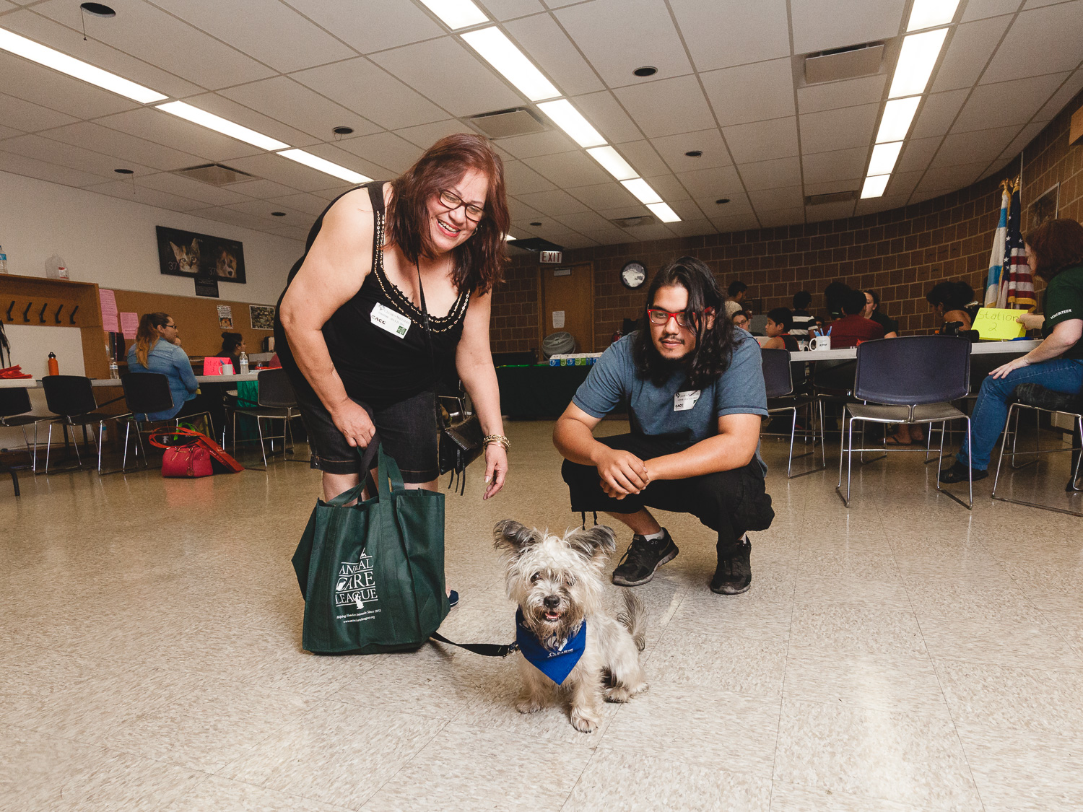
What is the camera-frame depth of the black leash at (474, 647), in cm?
145.0
